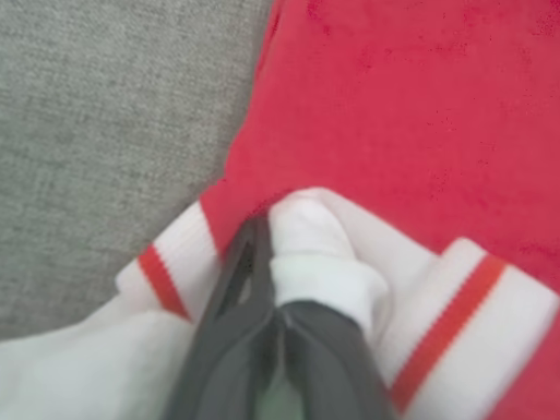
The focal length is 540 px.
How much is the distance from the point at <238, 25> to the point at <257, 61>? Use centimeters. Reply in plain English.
Approximately 1.0 centimeters.
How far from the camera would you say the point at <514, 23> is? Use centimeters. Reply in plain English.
It's roughly 14.1 centimeters from the lens.
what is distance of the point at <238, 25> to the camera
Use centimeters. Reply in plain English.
I'd estimate 11.5 centimeters.
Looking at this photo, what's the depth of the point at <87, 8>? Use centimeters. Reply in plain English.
About 10.6 centimeters.
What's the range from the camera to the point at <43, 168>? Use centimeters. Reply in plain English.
9.5 centimeters from the camera.
